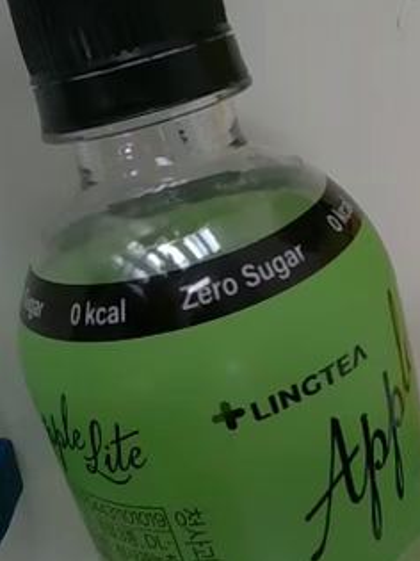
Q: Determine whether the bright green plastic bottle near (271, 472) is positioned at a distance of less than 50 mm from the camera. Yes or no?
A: No.
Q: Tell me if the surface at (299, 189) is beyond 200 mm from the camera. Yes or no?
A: No.
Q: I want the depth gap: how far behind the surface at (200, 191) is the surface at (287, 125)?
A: Roughly 57 mm.
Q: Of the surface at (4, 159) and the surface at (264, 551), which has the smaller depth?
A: The surface at (264, 551).
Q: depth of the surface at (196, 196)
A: Roughly 96 mm.
